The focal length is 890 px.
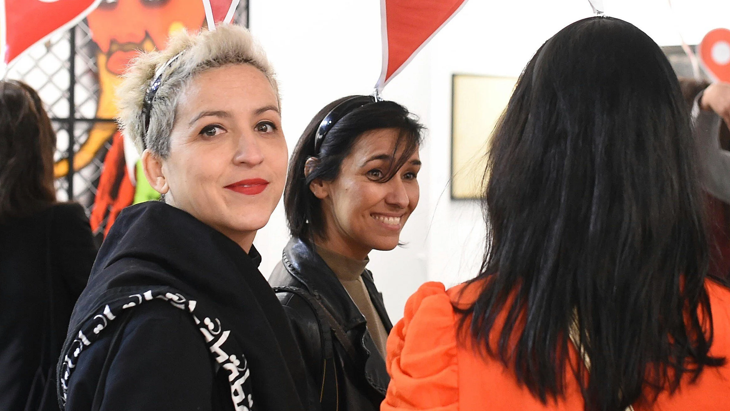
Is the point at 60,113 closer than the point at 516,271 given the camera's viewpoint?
No

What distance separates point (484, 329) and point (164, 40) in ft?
8.35

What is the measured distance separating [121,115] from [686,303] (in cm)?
93

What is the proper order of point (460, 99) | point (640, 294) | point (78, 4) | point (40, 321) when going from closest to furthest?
point (640, 294), point (40, 321), point (78, 4), point (460, 99)

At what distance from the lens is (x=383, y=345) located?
1.83 m

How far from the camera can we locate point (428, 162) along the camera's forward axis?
4.04 m

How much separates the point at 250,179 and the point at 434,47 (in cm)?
279

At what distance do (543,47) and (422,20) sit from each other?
121 centimetres

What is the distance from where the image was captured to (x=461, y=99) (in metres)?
4.15

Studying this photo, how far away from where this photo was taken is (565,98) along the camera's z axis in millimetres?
1038

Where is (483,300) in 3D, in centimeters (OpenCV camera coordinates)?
(14, 11, 105)

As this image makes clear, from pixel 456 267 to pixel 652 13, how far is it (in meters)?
2.01

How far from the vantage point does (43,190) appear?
96.1 inches

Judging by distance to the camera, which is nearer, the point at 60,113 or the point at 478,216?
the point at 60,113

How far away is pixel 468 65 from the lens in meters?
4.23

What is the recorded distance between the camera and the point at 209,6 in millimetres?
1871

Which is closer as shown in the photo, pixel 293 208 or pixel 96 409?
pixel 96 409

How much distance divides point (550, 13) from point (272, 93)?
137 inches

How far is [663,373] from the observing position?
3.31ft

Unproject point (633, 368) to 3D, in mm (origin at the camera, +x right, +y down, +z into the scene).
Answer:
(302, 183, 993)

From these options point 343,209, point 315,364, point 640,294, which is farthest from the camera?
point 343,209

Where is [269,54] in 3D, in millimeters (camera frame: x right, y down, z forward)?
(-381, -608, 3606)

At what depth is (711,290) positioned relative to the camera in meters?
1.08
